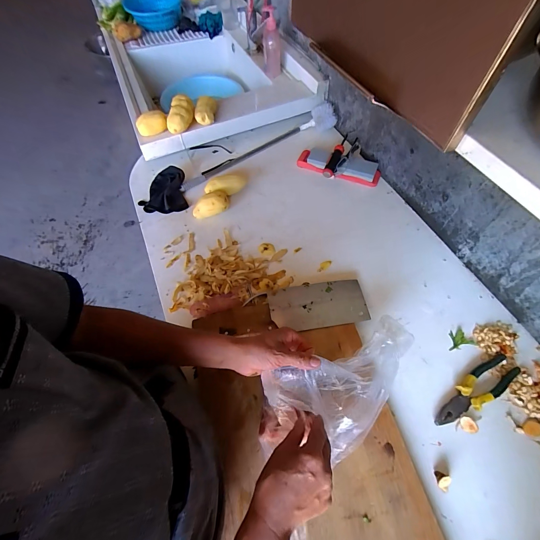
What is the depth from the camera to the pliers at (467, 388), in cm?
52.9
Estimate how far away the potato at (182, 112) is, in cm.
82.5
